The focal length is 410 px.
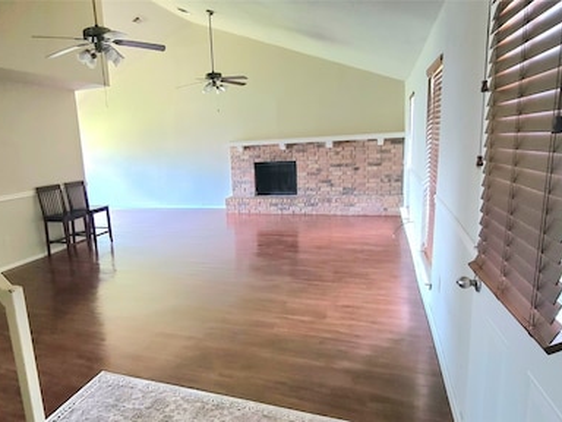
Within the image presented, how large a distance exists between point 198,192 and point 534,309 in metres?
8.25

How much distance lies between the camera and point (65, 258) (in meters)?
5.14

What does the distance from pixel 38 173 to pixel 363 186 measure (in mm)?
5550

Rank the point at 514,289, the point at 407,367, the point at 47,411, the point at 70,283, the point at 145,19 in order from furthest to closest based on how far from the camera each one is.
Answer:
1. the point at 145,19
2. the point at 70,283
3. the point at 407,367
4. the point at 47,411
5. the point at 514,289

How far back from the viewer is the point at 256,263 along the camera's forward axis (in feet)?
15.9

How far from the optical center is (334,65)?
777cm

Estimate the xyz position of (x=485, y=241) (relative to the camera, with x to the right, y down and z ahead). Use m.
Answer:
(0.72, 0.11, 1.62)

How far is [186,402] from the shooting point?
2.21 metres

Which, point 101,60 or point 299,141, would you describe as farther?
point 299,141

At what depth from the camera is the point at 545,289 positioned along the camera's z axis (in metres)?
1.06

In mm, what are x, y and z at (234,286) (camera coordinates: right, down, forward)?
(-478, 754, 4075)

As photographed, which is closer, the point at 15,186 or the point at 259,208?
the point at 15,186

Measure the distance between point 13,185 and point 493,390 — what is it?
5.34 meters

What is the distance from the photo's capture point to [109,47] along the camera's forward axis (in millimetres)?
3647

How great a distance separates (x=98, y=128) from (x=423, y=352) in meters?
8.58

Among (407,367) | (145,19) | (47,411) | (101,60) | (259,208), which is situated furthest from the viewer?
(259,208)

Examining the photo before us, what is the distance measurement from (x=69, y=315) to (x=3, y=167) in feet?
8.27

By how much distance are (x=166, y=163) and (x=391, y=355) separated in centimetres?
722

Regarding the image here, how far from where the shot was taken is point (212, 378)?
2.46m

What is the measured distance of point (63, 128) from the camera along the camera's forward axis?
554cm

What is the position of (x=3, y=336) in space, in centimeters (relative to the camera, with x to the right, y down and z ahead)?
(-217, 99, 290)

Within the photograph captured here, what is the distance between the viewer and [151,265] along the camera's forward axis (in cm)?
479

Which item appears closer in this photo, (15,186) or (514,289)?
(514,289)
